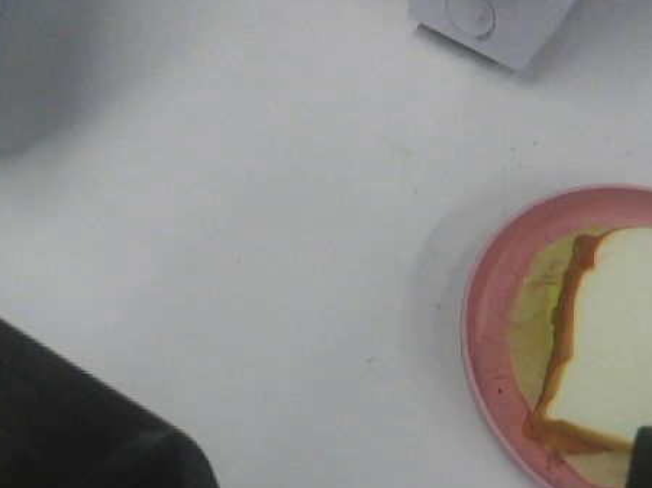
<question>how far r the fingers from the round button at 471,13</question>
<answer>~41.8 centimetres</answer>
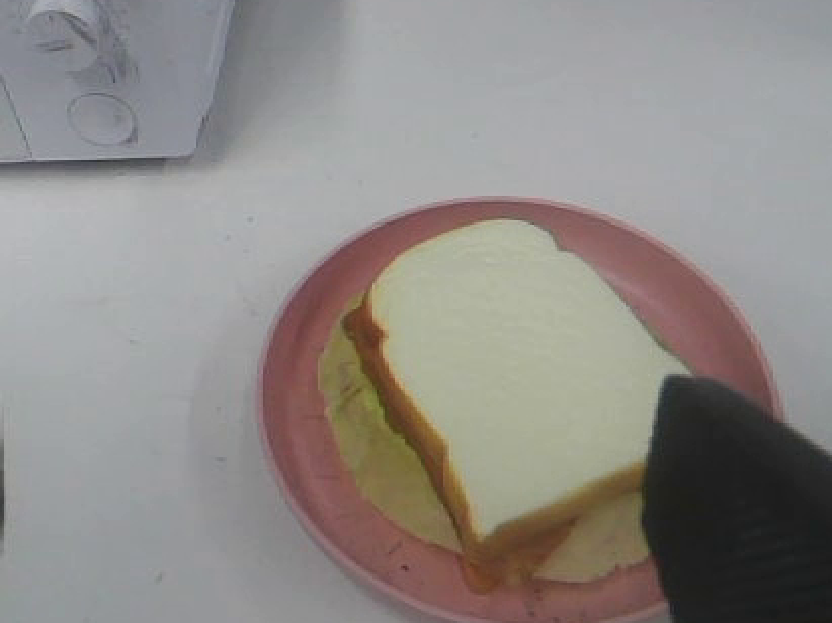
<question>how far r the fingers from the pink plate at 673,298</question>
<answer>~37.3 centimetres</answer>
